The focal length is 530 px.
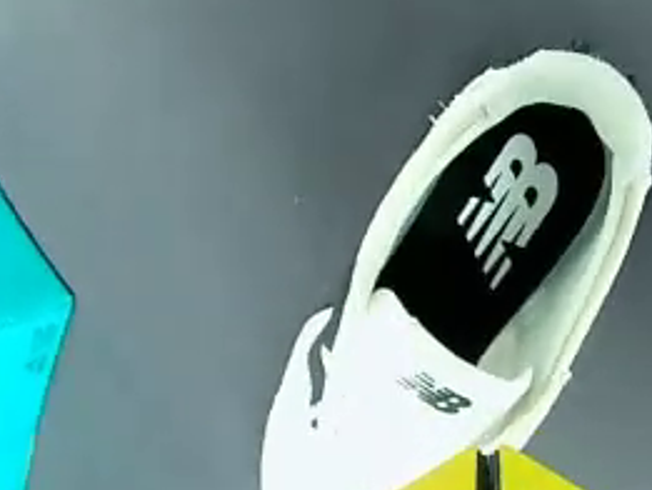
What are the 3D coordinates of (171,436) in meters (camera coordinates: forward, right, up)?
(0.338, -0.114, -0.127)

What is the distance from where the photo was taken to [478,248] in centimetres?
20.6

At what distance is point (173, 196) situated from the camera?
1.008ft

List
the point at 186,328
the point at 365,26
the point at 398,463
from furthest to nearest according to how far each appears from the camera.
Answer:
the point at 186,328 > the point at 365,26 > the point at 398,463

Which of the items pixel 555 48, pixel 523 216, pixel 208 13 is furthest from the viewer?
pixel 208 13

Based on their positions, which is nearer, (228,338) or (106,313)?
(228,338)

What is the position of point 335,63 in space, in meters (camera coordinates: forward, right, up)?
(0.260, 0.002, 0.092)

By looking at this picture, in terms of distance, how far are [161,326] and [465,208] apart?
0.212m

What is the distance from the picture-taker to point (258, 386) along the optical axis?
0.303 metres

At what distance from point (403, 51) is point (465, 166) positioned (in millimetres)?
81

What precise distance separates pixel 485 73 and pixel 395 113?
0.048 meters

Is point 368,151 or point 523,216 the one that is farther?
point 368,151

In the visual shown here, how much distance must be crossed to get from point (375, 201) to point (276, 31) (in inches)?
4.28

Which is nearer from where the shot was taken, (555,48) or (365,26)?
(555,48)

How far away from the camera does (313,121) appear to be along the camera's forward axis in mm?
268

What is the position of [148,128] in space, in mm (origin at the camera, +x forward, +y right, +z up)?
(310, -113, 69)

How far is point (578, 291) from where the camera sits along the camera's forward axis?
0.163m

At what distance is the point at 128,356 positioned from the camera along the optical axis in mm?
341

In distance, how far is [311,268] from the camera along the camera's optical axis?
0.279 metres

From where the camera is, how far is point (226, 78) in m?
0.285

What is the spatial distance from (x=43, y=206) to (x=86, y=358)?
0.113 metres

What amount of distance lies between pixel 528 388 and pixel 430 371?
0.107ft

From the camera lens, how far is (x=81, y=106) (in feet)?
1.089
